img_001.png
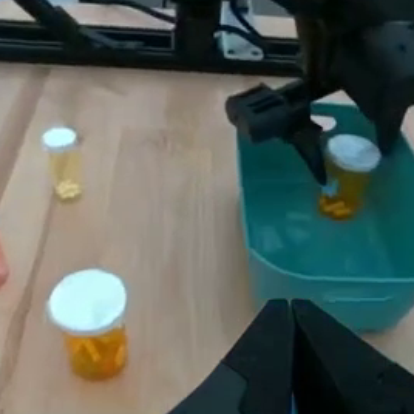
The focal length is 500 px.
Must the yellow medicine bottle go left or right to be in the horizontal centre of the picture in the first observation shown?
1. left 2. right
2. right
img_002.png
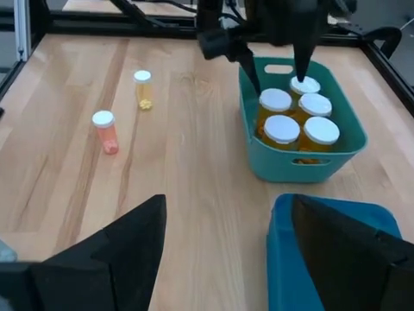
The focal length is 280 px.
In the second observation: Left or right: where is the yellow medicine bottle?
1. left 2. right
1. left
